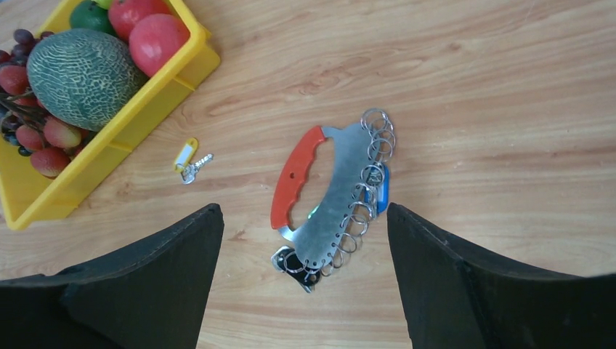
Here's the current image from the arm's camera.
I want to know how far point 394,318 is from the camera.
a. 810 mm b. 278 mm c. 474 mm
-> b
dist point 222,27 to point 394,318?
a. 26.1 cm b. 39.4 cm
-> b
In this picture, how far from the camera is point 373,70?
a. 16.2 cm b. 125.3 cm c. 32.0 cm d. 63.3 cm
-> c
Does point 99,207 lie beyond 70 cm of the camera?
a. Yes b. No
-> b
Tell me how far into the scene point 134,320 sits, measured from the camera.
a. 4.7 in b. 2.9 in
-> b
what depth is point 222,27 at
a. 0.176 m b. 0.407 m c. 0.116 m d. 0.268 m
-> b
